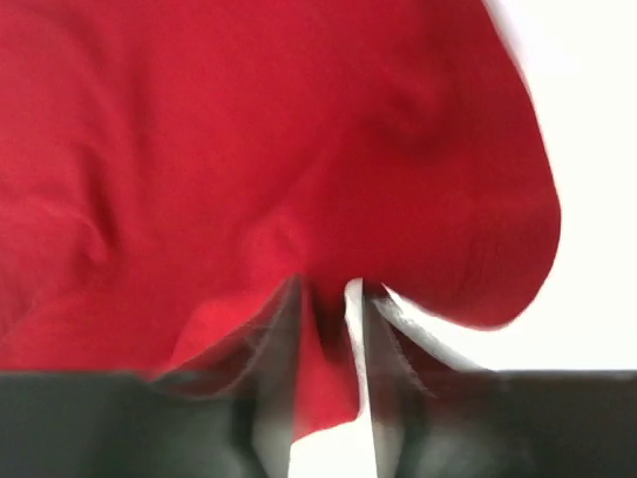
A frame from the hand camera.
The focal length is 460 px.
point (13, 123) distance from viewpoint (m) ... 0.323
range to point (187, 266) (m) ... 0.297
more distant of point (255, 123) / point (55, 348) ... point (55, 348)
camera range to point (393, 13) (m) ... 0.191
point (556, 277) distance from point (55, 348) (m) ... 0.351
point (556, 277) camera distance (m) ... 0.218
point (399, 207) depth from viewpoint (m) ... 0.210
